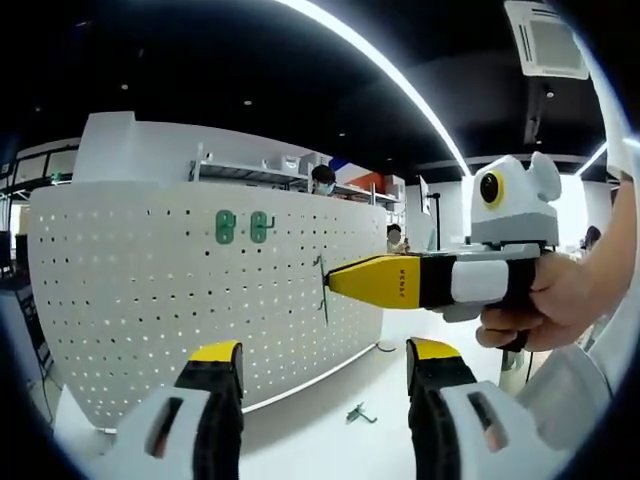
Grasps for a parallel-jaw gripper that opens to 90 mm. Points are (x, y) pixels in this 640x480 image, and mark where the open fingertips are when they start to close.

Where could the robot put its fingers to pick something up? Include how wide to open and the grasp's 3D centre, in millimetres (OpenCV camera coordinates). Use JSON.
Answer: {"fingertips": [[350, 408], [374, 421]], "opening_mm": 53, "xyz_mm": [67, 288, 268]}

